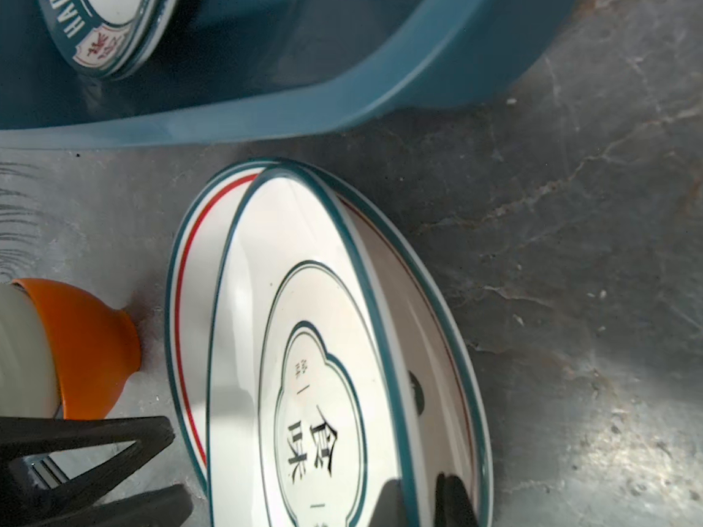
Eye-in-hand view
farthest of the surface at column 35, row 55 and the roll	not in frame
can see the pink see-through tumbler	no
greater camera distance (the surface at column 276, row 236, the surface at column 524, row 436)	the surface at column 276, row 236
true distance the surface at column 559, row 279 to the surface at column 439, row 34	8.8 centimeters
